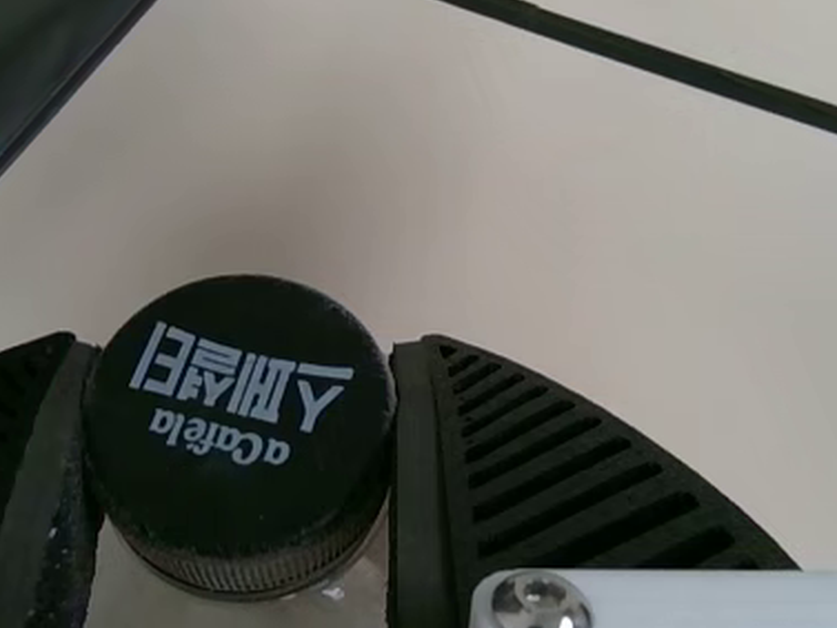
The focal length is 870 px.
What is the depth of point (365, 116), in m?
0.361
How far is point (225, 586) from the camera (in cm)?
10.6
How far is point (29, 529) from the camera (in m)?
0.087
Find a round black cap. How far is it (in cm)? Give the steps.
Location: (243, 402)
Opposite edges: (224, 596), (250, 275)
Apparent size = √((250 - 224)² + (596 - 275)²) = 322 px
Real size ≈ 4.2 cm
Depth = focal length × real size / apparent size = 870 × 4.2 / 322 = 11.3 cm
